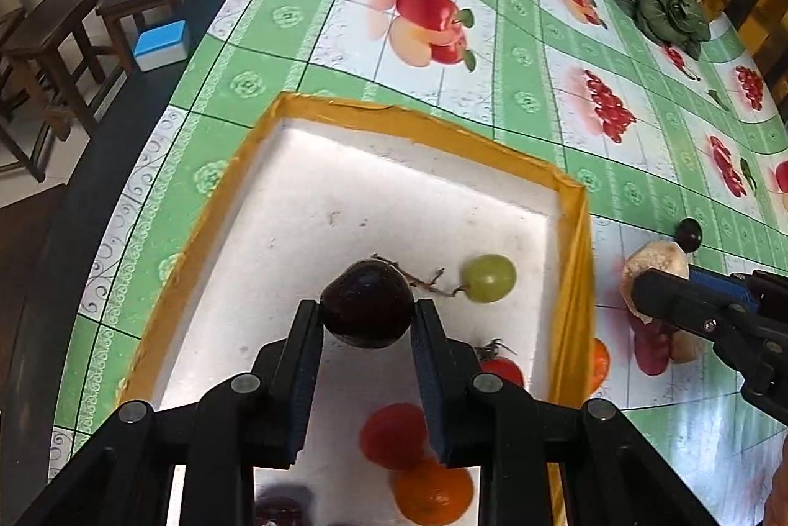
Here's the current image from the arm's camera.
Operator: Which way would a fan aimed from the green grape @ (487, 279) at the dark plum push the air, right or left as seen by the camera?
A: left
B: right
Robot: A
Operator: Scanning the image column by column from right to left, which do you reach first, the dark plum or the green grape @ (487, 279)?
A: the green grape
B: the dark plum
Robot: A
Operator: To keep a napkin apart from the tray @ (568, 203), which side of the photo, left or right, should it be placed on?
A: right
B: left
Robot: B
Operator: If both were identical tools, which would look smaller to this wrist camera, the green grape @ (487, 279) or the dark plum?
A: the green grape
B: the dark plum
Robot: A
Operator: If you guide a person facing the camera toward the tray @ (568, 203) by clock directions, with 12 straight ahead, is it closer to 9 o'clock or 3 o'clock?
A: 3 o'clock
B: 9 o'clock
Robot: B
